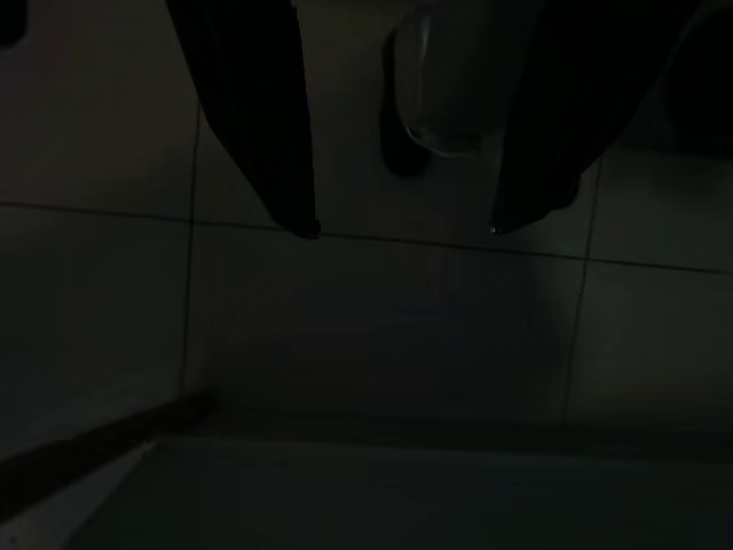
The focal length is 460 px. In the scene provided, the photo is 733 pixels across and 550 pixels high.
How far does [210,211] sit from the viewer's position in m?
0.655

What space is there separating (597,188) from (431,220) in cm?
26.4

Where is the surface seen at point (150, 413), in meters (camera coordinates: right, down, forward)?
(-0.262, 0.156, 0.550)

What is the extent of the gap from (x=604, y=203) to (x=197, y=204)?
60.9 centimetres

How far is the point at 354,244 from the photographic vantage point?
672 millimetres

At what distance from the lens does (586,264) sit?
0.708 m

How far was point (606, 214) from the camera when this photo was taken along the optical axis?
0.697m

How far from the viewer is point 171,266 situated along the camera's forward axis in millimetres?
663

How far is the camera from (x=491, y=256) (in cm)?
69.1

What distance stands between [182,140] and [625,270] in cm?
69.9

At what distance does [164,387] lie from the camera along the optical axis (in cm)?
68.5

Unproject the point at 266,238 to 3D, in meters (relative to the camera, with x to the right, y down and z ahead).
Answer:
(-0.146, -0.067, 0.665)

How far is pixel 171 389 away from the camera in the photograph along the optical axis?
0.686m

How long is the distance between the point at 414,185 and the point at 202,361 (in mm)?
410

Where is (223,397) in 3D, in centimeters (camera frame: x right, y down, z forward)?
(-21.7, 17.0, 69.1)

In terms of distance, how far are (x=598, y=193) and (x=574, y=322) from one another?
0.204 metres

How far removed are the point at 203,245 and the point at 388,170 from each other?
291 millimetres

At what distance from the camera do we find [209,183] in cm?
65.0
